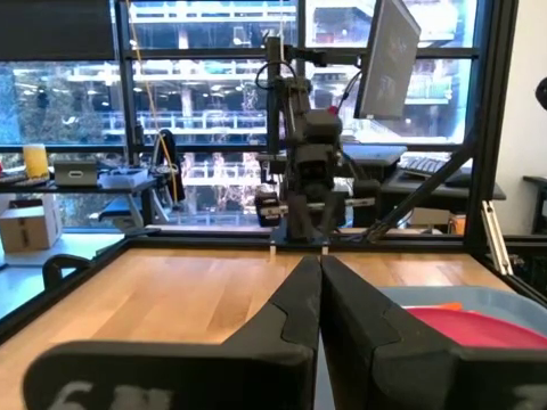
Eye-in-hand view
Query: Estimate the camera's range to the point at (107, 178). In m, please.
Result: 1.80
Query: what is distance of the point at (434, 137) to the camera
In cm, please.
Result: 298
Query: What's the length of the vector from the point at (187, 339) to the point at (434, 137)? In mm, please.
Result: 2986
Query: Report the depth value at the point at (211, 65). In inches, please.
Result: 116
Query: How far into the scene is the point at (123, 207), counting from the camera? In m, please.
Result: 2.40
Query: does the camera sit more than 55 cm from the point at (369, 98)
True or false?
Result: True
